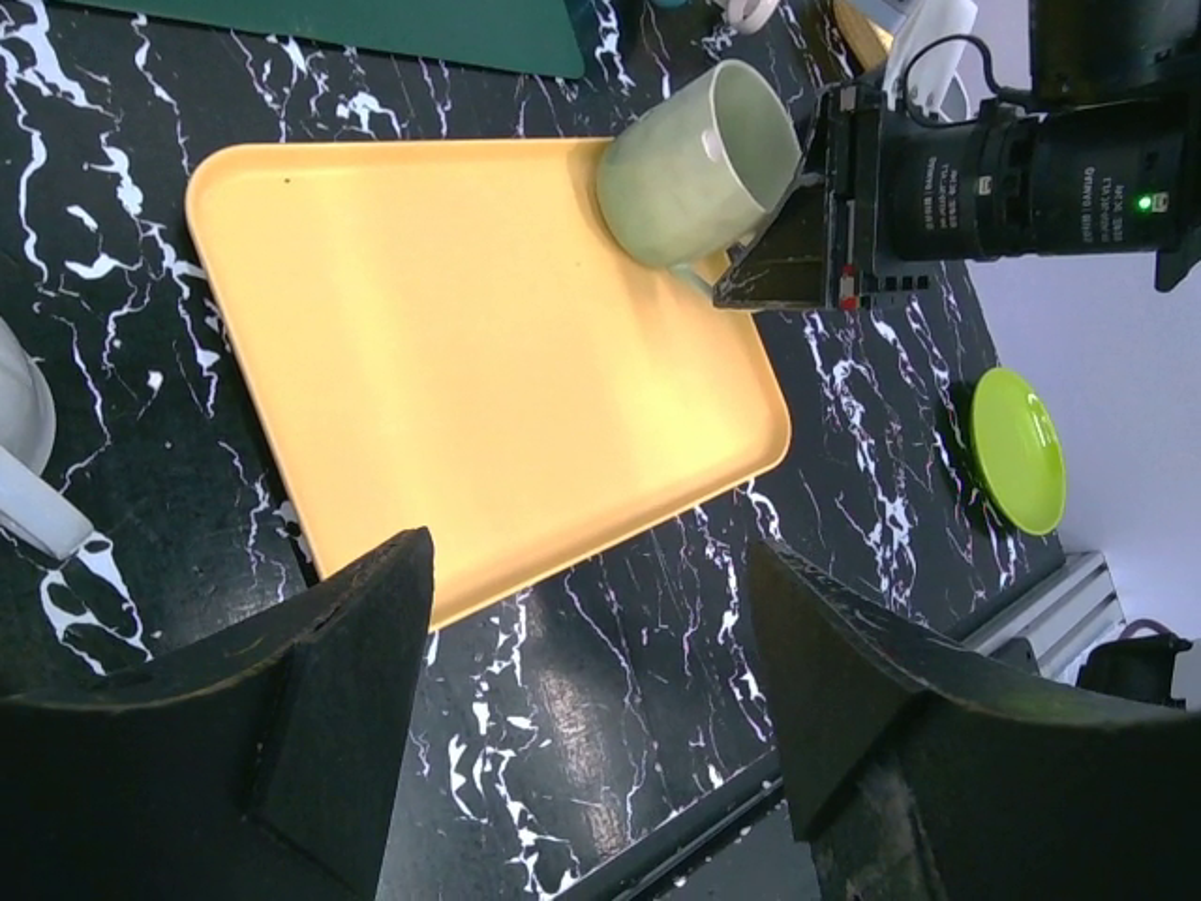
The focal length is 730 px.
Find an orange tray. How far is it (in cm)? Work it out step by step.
Pixel: (470, 370)
Edges: (420, 143), (579, 559)
Size in the image = √((579 - 420)² + (559 - 143)²) = 445 px
Real size ≈ 22.2 cm
Depth = focal length · real size / size in the image = 730 · 22.2 / 445 = 36.4 cm
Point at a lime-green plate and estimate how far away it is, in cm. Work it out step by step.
Pixel: (1016, 442)
Edges: (995, 368), (1040, 533)
Size in the image = √((1040 - 995)² + (533 - 368)²) = 171 px
Real size ≈ 15.1 cm
Depth = focal length · real size / size in the image = 730 · 15.1 / 171 = 64.5 cm
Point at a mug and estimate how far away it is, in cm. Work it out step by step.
Pixel: (699, 173)
Edges: (632, 256), (766, 80)
Size in the image = √((766 - 632)² + (256 - 80)²) = 221 px
Real size ≈ 11.8 cm
Depth = focal length · real size / size in the image = 730 · 11.8 / 221 = 39.0 cm
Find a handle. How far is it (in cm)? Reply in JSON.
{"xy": [34, 511], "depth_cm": 20.8}
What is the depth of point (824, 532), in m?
0.49
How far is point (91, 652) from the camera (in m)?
0.25
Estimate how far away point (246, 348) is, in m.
0.30
